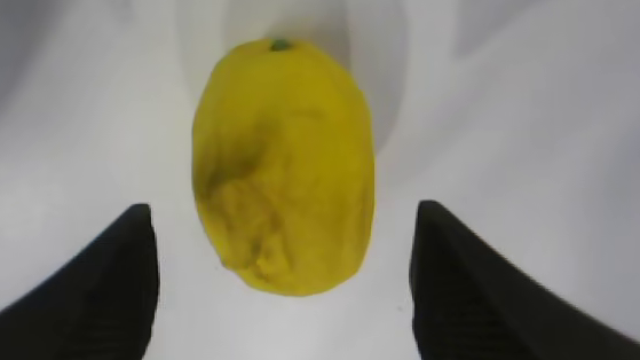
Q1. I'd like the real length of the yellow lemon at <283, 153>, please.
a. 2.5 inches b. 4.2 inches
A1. a. 2.5 inches

